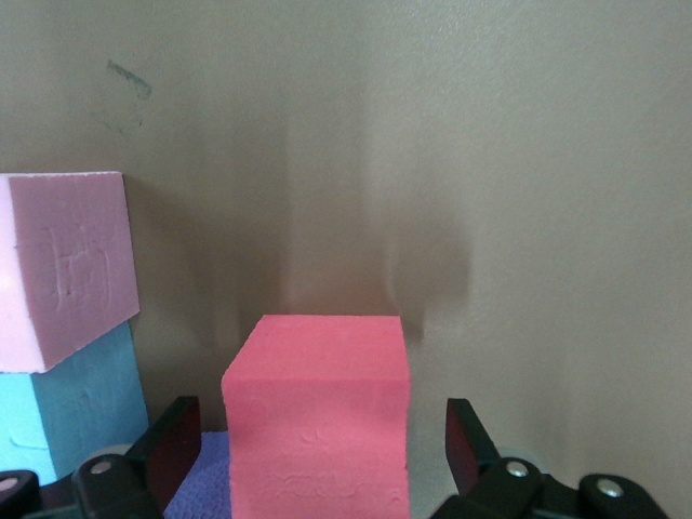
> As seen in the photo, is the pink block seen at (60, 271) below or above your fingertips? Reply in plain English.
In the photo, the pink block seen at (60, 271) is above the fingertips.
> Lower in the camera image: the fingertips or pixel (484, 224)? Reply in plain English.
In the camera image, the fingertips appear lower than pixel (484, 224).
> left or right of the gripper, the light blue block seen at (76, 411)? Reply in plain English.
To center on the light blue block seen at (76, 411), the arm must translate left.
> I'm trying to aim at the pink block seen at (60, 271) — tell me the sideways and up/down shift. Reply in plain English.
In the wrist camera view, aligning the jaws with the pink block seen at (60, 271) takes a move of 8.9 centimetres left and 6.1 centimetres up.
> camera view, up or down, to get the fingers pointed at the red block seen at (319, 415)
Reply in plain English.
To point straight at the red block seen at (319, 415), the robot's hand shifts in its camera picture up.
